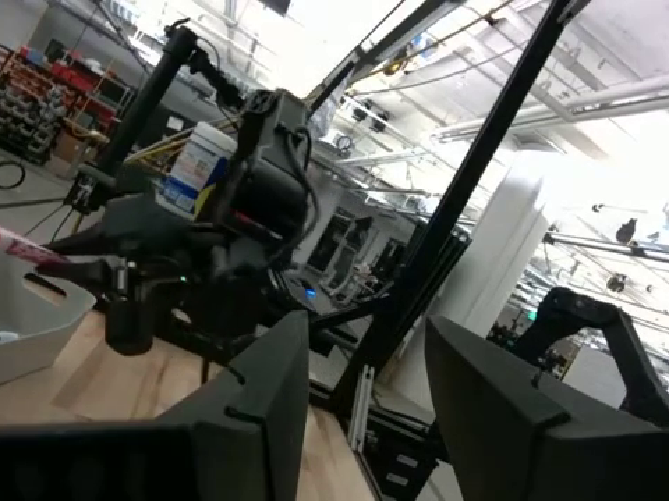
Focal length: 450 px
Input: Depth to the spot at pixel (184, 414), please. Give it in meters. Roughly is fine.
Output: 0.06 m
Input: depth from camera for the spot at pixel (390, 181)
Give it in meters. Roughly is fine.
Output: 5.42 m
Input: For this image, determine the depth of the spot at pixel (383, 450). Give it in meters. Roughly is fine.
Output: 0.96 m
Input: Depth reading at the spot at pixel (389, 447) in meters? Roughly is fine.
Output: 0.96 m
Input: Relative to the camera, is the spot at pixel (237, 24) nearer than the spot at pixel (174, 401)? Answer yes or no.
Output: no
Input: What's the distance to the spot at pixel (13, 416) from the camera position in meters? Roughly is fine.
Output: 0.42 m
